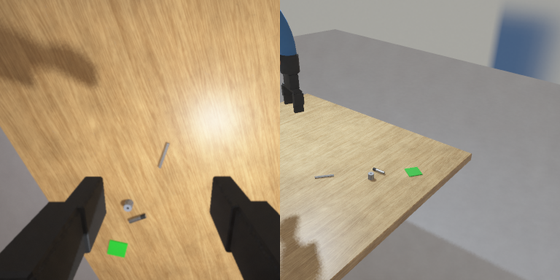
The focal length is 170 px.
Assess if point (15,127) is at a larger distance from the camera than point (224,12). Answer: Yes.
Depth comparison between point (47,17) and the gear near (128,205): which is farther? Answer: gear near (128,205)
Tell me the distance between the camera and the battery near (137,218). Use centimetres. Digits only. Answer: 41.2
Between the tile near (117,248) and point (197,125), which is nearer the lens? Answer: point (197,125)
the depth at point (104,180), in centimetres? Digits only. Answer: 40.2
How far would I have to move to get from point (130,272) to the gear near (128,205) in a straight line, in centimetres? Digits only. Answer: 23.7
